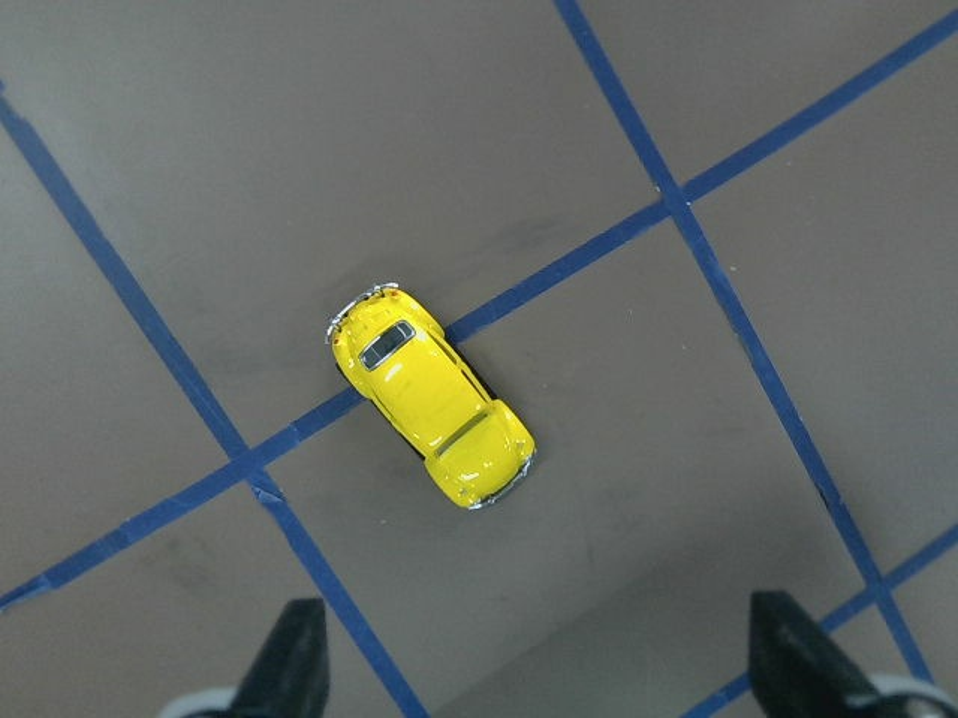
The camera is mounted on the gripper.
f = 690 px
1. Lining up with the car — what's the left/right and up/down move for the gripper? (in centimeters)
left: 5.0 / up: 4.7
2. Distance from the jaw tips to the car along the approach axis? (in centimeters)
14.1
